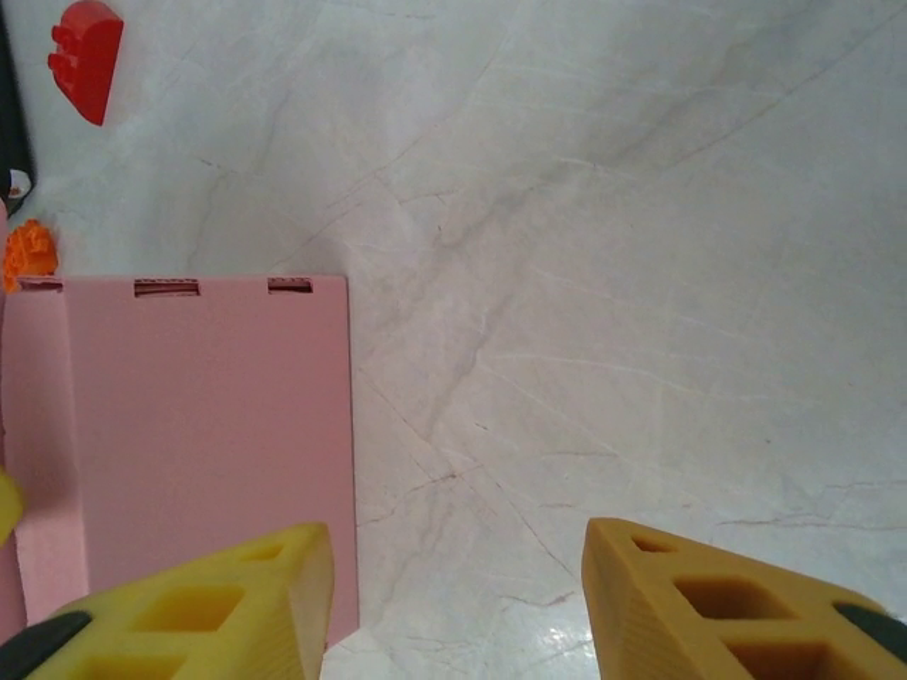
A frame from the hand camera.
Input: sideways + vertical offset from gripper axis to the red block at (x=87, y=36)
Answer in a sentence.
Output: The move is 20.6cm left and 9.0cm up.
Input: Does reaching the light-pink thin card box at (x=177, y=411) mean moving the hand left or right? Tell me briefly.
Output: Hmm, left.
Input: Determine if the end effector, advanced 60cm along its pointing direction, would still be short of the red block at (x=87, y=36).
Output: no
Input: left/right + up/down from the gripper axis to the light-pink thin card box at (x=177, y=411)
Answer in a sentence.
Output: Go 8.4cm left and 2.1cm down.
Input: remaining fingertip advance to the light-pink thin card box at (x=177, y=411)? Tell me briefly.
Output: Approx. 7.4cm.
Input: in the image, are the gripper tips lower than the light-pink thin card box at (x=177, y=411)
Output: Yes.
